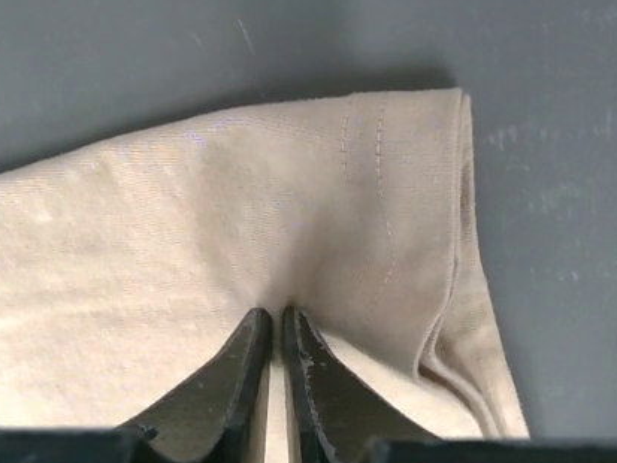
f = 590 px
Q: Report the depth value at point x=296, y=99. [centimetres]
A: roughly 12.9 cm
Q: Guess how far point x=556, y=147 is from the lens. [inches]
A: roughly 5.1 in
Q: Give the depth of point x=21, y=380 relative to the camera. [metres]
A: roughly 0.163 m
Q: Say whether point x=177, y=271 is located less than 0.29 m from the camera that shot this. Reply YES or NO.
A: YES
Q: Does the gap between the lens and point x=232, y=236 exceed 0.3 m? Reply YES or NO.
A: NO
